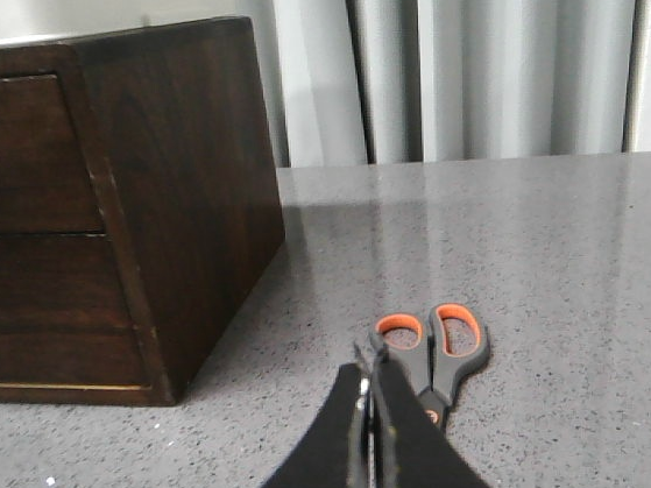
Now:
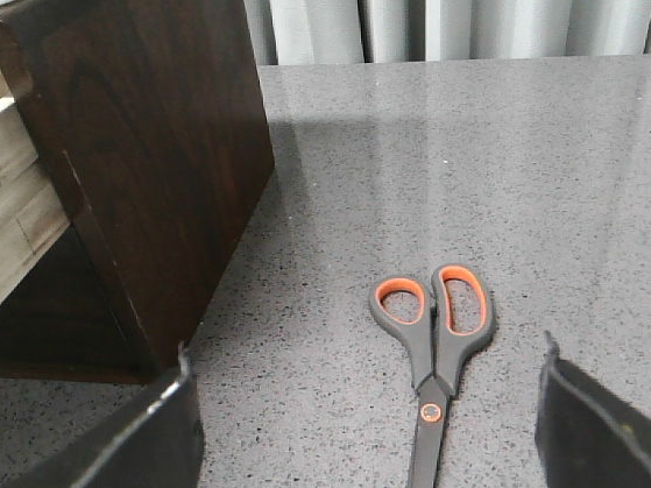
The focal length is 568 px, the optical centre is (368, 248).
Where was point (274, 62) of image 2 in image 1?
[287, 166]
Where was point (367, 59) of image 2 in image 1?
[371, 163]
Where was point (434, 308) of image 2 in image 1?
[432, 337]
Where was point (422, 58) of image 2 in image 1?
[420, 160]
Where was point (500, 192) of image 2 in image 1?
[492, 253]
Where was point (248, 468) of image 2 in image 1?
[250, 471]
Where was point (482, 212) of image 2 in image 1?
[476, 268]
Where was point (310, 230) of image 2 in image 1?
[315, 284]
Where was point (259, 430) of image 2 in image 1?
[262, 440]
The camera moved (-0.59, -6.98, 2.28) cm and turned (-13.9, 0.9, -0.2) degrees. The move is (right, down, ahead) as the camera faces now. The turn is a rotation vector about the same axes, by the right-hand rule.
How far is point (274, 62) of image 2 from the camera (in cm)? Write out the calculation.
Same point in image 1: (287, 166)
Lens distortion: small
Corrected for the turn = (287, 166) rotated by (13.9, -0.9, 0.2) degrees = (273, 16)
Disparity in y = 16 - 62 = -46 px
Pixels from centre = 16 - 248 = -232 px
Depth = (focal length * move down - pixels from centre * move ahead) / disparity = (568 * (-6.98) - (-232) * 2.28) / (-46) = (-3964.64 - (-528.96)) / (-46) = -3435.68 / (-46) = 74.7 cm
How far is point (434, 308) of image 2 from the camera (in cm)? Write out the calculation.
Same point in image 1: (432, 337)
Lens distortion: small
Corrected for the turn = (432, 337) rotated by (13.9, -0.9, 0.2) degrees = (422, 199)
Disparity in y = 199 - 308 = -109 px
Pixels from centre = 199 - 248 = -49 px
Depth = (focal length * move down - pixels from centre * move ahead) / disparity = (568 * (-6.98) - (-49) * 2.28) / (-109) = (-3964.64 - (-111.72)) / (-109) = -3852.92 / (-109) = 35.3 cm
